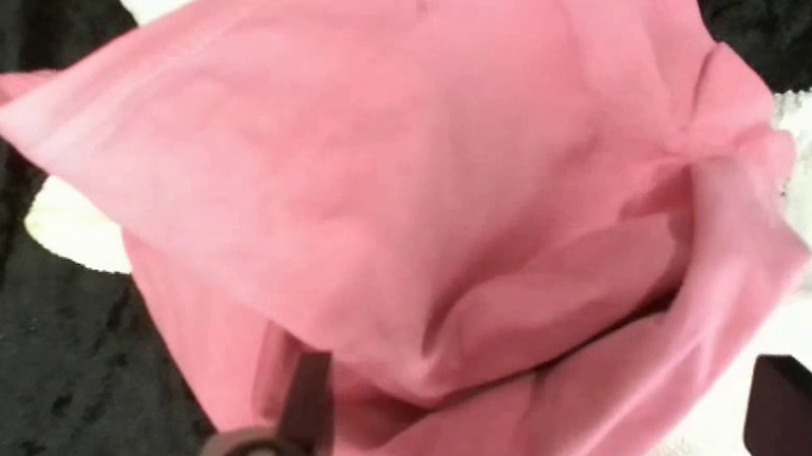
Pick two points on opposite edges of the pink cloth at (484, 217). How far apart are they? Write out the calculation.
Physical span ≈ 20.6 cm
Opposite edges: (168, 347), (772, 100)
Span in the image = √((772 − 168)² + (347 − 100)²) = 653 px
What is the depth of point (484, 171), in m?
0.208
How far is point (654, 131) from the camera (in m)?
0.230
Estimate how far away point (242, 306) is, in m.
0.216
